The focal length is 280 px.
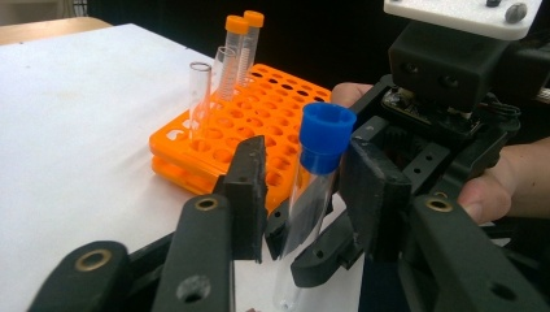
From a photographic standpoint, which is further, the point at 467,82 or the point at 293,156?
the point at 293,156

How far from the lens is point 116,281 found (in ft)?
0.17

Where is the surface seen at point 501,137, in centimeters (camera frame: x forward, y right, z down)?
(12.6, 10.2, -0.9)

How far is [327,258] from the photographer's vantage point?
0.11 metres

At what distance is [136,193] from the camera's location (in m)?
0.24

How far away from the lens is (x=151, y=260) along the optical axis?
6.7cm

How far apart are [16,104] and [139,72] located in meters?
0.15

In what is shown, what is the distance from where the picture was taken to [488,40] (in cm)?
11.0

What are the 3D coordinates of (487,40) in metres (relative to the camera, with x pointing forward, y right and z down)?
(0.110, 0.084, -0.045)

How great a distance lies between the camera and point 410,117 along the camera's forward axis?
141 mm

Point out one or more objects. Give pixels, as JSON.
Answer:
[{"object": "upright clear blue-capped plastic tube", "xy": [311, 195]}]

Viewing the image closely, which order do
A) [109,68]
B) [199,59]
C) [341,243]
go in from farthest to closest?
1. [199,59]
2. [109,68]
3. [341,243]

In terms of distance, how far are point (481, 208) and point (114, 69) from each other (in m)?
0.43

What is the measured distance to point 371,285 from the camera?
0.23 metres

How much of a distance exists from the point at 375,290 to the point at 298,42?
947 millimetres

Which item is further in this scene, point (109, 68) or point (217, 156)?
point (109, 68)

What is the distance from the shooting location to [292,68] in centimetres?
107.9

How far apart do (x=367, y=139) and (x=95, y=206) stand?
0.692 feet
